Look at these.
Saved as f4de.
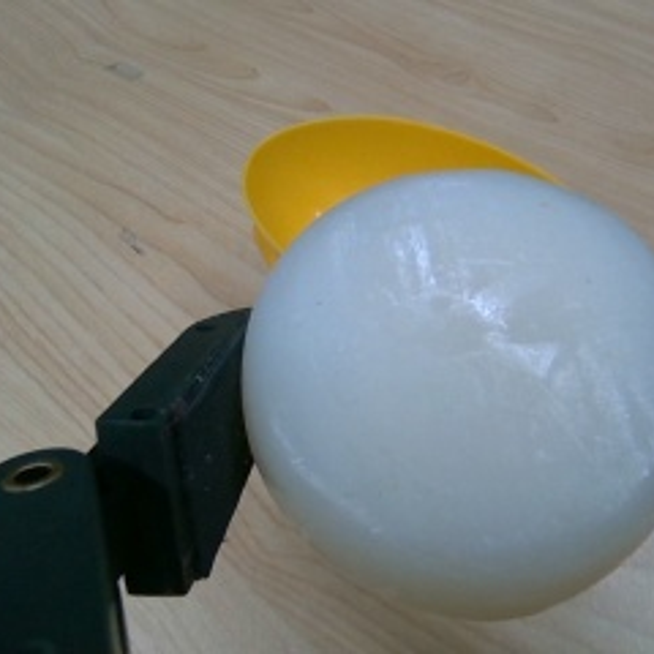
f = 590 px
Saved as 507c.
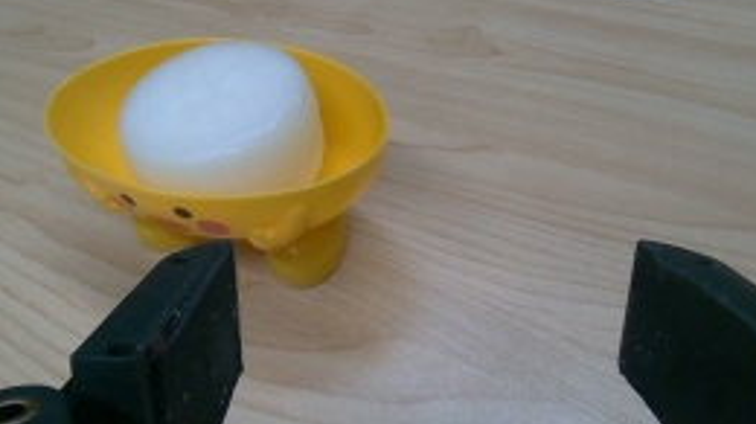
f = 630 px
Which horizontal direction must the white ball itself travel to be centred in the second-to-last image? Left
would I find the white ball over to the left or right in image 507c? Left
